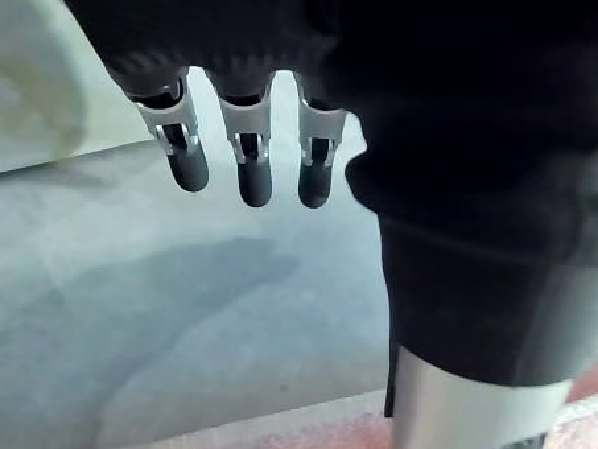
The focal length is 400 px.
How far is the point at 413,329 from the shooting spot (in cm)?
7.4

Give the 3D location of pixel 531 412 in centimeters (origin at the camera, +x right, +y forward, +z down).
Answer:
(4.3, 6.8, 3.4)

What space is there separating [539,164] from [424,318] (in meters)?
0.033

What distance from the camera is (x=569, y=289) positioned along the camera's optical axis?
0.188 feet

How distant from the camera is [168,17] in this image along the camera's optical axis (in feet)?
0.236

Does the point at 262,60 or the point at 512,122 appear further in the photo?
the point at 262,60

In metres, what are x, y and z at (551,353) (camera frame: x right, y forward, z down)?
(0.042, 0.062, 0.022)

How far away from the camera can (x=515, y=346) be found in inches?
2.48

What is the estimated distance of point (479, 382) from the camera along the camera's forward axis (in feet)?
0.218

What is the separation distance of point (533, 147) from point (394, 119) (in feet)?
0.068

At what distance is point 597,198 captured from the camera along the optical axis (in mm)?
53

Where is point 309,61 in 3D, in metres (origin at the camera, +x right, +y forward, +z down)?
(0.002, 0.070, -0.027)

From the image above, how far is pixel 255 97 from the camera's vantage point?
0.372ft

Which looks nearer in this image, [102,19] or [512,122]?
[512,122]

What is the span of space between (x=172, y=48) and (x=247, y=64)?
0.014m

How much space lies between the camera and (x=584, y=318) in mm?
60

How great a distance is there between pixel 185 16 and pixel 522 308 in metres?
0.073

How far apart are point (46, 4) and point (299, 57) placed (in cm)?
9.6

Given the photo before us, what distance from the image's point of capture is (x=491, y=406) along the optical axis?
67 mm

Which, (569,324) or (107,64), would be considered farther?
(107,64)

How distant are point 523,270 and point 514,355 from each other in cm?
1.7
